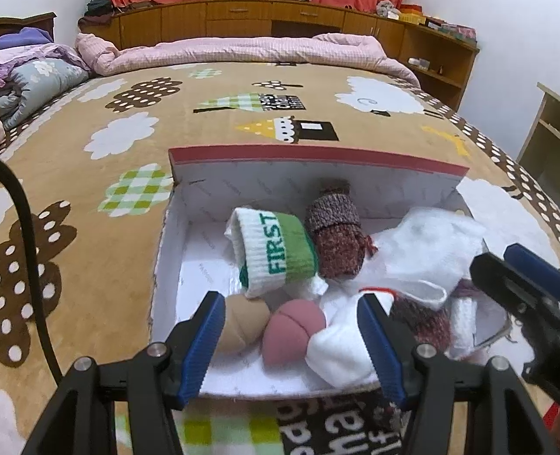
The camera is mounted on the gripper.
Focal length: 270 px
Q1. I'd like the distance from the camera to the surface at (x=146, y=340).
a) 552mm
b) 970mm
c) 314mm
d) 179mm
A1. d)

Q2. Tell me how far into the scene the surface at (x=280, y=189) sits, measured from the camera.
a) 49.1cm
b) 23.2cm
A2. b)

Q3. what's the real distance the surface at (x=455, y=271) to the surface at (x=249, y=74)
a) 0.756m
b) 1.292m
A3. a)

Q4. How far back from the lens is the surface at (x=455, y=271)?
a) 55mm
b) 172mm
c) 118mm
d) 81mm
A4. b)

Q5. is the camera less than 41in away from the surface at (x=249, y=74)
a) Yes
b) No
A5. a)

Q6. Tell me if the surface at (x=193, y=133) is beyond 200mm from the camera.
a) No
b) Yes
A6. b)

